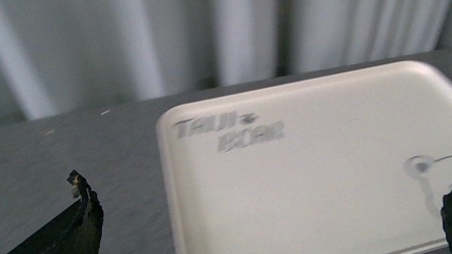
Is the fingertip distance to the tray at 307,182 shorter than 62cm?
Answer:
Yes.
